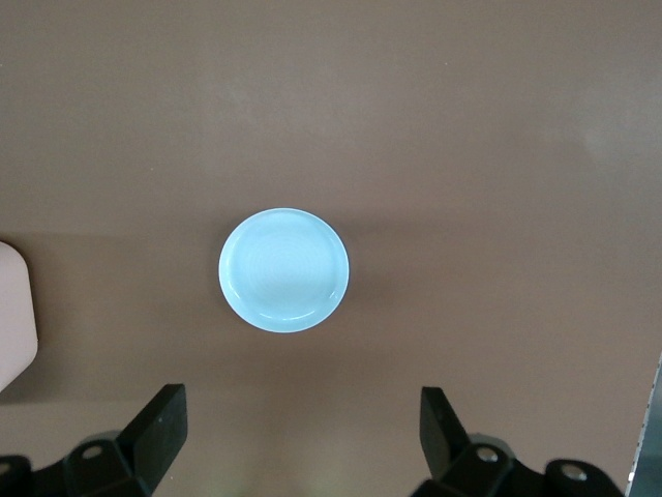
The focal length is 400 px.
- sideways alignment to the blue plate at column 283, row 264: left by 57 millimeters
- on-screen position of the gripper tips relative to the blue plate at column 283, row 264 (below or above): below
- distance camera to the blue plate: 584 millimeters
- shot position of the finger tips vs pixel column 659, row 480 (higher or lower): higher
